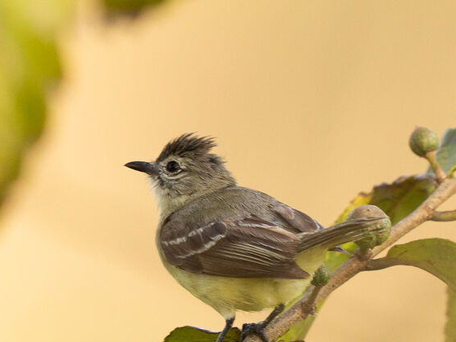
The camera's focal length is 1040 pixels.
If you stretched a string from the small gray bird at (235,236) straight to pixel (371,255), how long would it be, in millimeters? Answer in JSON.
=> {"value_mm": 78}
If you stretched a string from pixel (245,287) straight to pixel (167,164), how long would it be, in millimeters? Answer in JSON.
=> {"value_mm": 141}
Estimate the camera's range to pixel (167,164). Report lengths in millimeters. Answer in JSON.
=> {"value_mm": 498}
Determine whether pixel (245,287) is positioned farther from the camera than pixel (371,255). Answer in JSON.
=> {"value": true}
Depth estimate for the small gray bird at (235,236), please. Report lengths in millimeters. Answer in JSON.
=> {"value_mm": 379}
